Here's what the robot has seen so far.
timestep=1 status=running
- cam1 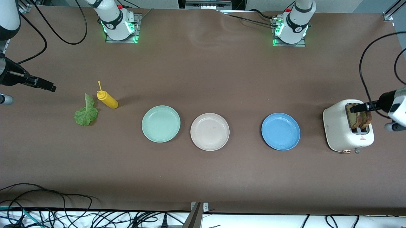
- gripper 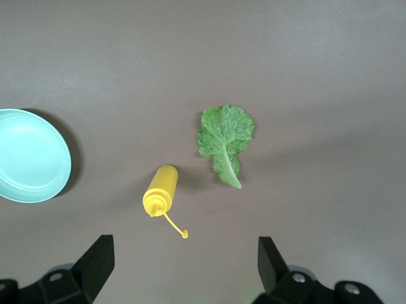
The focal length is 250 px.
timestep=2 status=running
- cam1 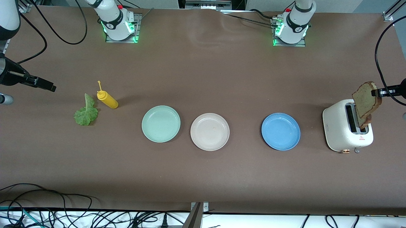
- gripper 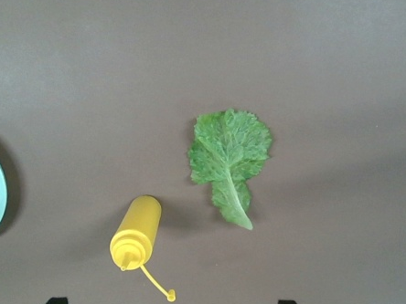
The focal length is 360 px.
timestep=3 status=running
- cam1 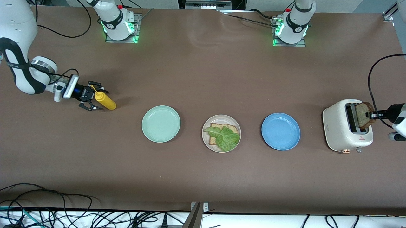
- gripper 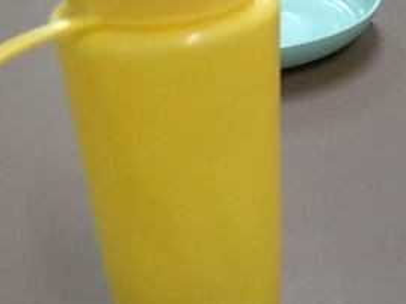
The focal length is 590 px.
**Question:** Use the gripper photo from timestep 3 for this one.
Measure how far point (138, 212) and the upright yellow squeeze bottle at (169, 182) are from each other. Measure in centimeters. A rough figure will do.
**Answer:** A string stretched from point (138, 212) to the upright yellow squeeze bottle at (169, 182) would measure 1 cm.

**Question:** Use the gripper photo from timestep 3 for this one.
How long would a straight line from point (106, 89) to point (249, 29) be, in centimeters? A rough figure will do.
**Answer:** Point (106, 89) and point (249, 29) are 3 cm apart.

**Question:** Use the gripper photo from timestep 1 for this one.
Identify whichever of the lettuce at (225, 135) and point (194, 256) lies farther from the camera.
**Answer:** Of the two, the lettuce at (225, 135) and point (194, 256), the farther is point (194, 256).

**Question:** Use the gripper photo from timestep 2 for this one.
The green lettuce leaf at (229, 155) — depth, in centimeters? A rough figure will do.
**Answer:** The z-distance from the camera to the green lettuce leaf at (229, 155) is 49 cm.

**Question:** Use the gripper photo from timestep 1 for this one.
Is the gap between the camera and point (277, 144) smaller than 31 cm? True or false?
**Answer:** false

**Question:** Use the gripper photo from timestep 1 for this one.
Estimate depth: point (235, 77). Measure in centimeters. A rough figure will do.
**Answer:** Seen from the camera, point (235, 77) lies at a depth of 49 cm.

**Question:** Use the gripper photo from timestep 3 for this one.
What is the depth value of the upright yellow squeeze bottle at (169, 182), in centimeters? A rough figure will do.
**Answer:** The upright yellow squeeze bottle at (169, 182) has a depth from the camera of 13 cm.

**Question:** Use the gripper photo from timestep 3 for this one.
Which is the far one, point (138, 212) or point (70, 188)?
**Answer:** Of point (138, 212) and point (70, 188), the more distant from the viewpoint is point (70, 188).

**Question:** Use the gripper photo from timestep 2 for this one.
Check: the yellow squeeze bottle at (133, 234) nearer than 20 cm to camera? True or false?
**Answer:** false

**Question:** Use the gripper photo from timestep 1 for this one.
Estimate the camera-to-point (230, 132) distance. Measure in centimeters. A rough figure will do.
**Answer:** Point (230, 132) has a depth from the camera of 49 cm.

